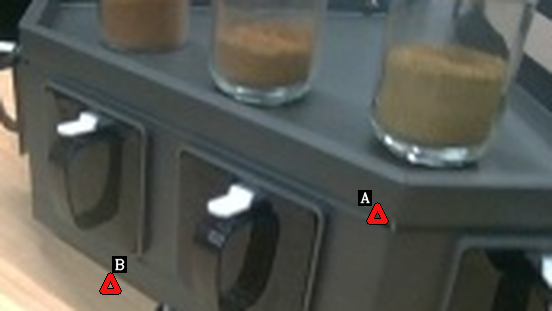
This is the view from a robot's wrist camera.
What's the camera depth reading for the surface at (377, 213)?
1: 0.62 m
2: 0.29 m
2: 0.29 m
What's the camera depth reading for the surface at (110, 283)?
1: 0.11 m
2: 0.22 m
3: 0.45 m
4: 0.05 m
3: 0.45 m
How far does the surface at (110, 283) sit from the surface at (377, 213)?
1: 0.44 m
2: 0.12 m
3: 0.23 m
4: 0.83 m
3: 0.23 m
